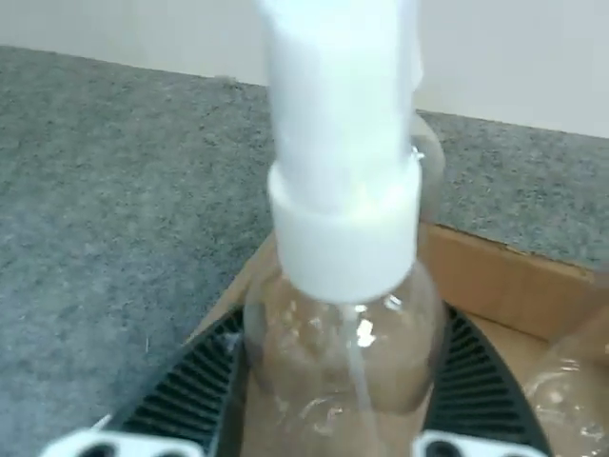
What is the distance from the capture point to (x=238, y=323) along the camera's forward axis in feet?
0.362

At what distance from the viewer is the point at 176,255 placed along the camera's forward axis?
209mm

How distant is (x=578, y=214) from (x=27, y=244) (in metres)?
0.278

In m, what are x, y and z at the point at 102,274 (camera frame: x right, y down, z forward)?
(-0.100, 0.021, 0.203)

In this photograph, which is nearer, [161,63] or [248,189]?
[248,189]

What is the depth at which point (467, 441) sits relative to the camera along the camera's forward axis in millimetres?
73

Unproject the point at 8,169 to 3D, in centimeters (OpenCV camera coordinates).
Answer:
(-18.5, -3.6, 25.9)

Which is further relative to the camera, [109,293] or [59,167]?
[59,167]

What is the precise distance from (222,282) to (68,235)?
0.089 m

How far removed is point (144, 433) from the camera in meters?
0.077

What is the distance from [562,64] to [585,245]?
0.110 metres

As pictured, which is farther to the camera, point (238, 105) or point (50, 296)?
point (238, 105)

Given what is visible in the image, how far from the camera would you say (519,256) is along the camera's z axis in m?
0.152

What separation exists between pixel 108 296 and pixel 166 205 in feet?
0.195

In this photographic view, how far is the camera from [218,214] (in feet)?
0.742

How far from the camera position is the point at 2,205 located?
0.238m

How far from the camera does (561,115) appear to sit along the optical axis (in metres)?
0.264

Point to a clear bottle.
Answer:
[344,344]
